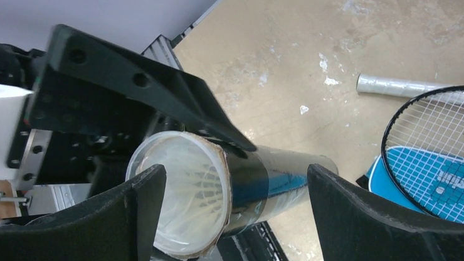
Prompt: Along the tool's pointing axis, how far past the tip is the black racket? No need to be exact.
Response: around 17 centimetres

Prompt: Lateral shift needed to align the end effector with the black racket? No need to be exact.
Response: right 30 centimetres

